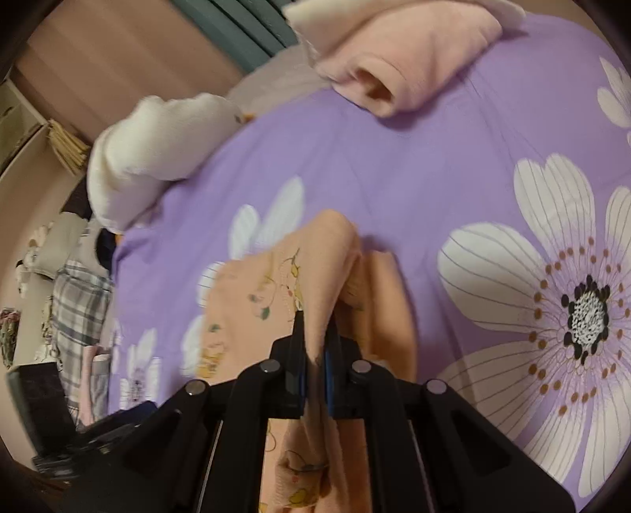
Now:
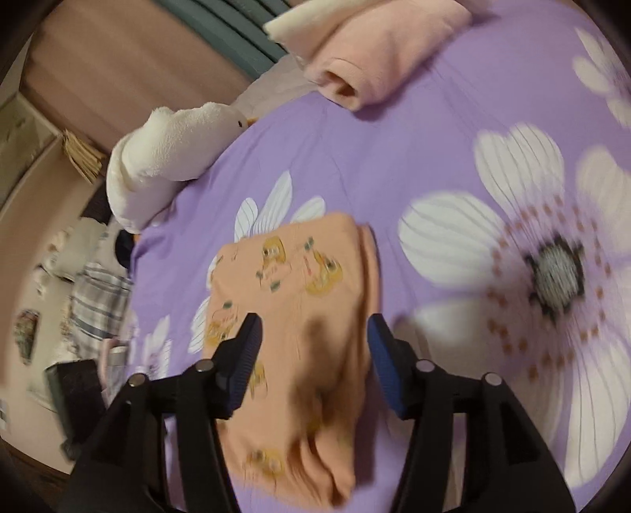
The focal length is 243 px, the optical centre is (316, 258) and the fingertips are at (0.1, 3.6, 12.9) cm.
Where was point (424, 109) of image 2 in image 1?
[459, 125]
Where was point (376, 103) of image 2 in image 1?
[409, 111]
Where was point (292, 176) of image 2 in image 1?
[304, 184]
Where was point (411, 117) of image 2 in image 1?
[445, 132]
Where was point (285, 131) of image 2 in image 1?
[294, 132]
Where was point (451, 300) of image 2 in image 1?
[496, 344]
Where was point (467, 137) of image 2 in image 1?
[505, 164]
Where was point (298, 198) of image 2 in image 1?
[310, 210]
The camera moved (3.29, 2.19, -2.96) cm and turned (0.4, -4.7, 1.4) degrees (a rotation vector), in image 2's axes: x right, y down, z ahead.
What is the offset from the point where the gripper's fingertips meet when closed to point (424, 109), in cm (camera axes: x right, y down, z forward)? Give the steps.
Match in image 1: (459, 125)
Lens distortion: too large to triangulate
Depth ≈ 18.1 cm
Right of the camera ≈ 10.1 cm
Down from the camera ≈ -14.1 cm
Offset = (right, down, depth) - fingertips = (10.1, -14.1, 18.1) - (0.1, 3.6, 12.9) = (10.0, -17.7, 5.2) cm
Between the fingers? no
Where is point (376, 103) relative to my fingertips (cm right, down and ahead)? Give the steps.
Match in image 1: (409, 111)
Lens distortion: too large to triangulate
Depth ≈ 21.0 cm
Right of the camera ≈ 6.2 cm
Down from the camera ≈ -16.1 cm
Offset = (right, down, depth) - fingertips = (6.2, -16.1, 21.0) - (0.1, 3.6, 12.9) = (6.1, -19.7, 8.1) cm
Between the fingers? no
